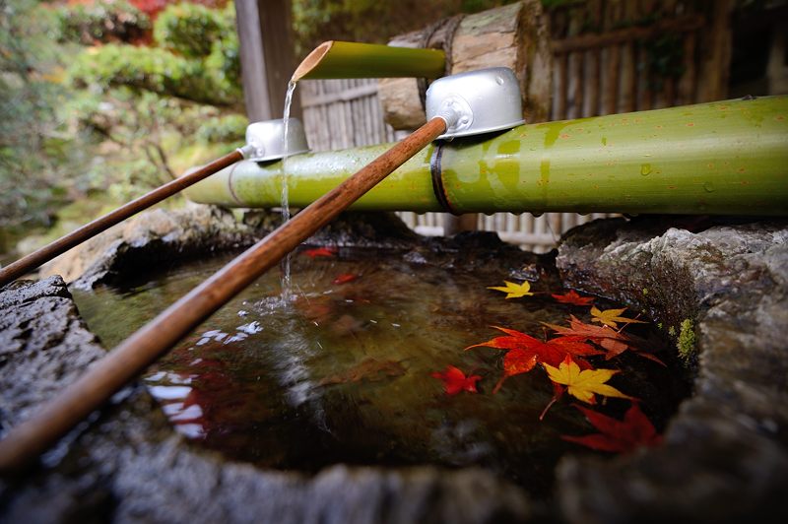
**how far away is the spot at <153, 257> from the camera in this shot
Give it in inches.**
25.0

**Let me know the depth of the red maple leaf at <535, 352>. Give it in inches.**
13.3

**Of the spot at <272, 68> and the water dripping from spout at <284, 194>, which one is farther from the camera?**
spot at <272, 68>

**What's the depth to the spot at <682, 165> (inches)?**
13.4

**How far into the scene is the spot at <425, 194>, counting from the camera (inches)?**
18.7

